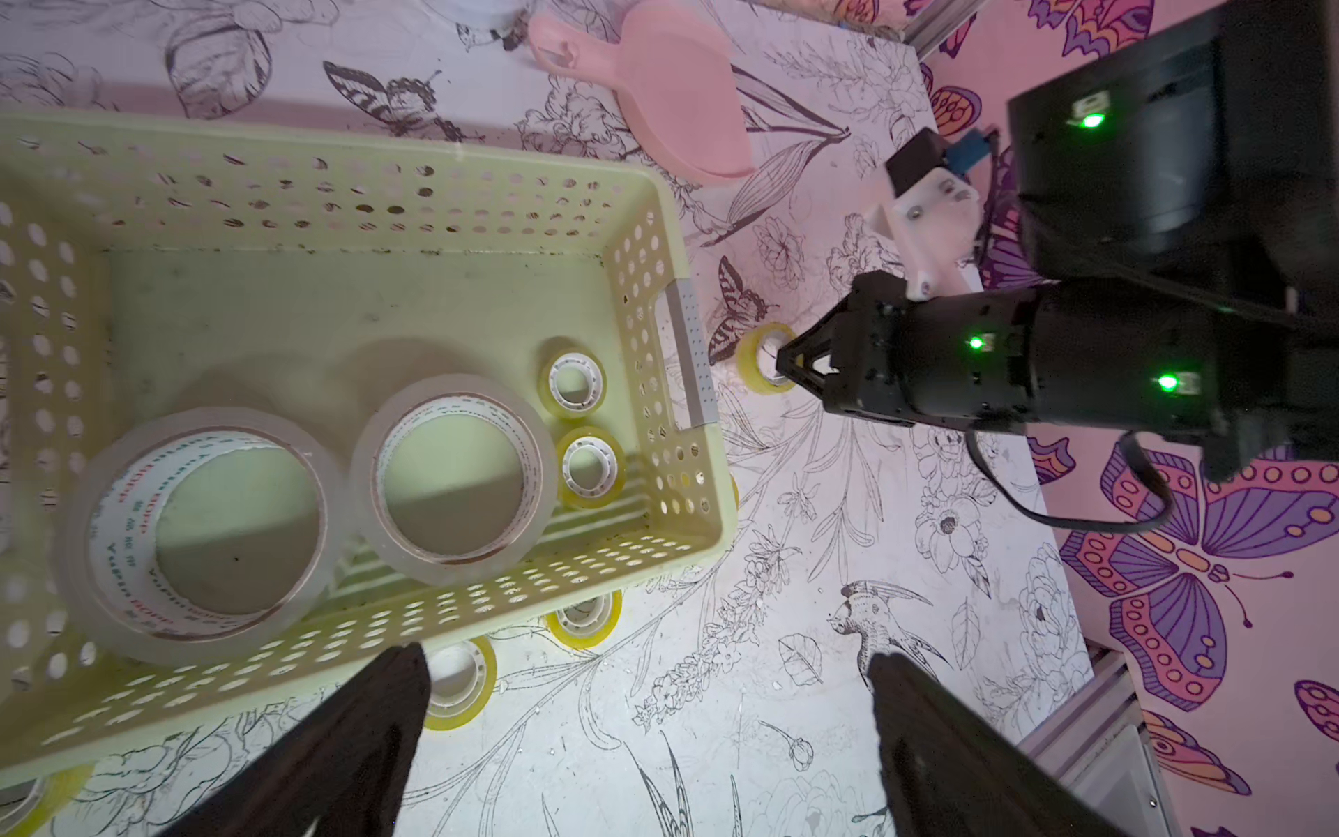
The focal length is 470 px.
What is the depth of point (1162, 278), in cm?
14.7
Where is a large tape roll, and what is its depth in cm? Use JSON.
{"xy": [137, 617], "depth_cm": 18.4}
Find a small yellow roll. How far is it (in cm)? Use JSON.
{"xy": [588, 440], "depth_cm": 30.1}
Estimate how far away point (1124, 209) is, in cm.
14.7
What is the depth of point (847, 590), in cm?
38.6
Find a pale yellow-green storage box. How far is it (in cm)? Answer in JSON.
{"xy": [197, 245], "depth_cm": 24.4}
